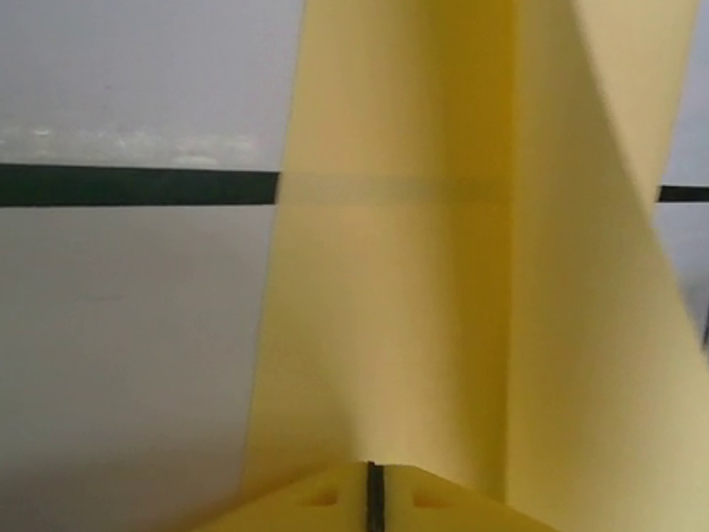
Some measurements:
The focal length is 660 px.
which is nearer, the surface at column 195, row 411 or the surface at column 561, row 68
The surface at column 195, row 411 is closest.
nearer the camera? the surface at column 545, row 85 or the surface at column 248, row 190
The surface at column 248, row 190 is closer.
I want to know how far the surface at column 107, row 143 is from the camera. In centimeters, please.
Its depth is about 6.5 cm.
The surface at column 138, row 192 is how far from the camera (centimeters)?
About 6.8 cm.
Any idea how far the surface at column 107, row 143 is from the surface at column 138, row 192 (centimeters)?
Straight line: 0.6 cm.
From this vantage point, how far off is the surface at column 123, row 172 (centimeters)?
The depth is 6.7 cm.
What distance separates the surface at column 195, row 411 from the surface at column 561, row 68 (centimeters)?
Roughly 8.1 cm in a straight line.
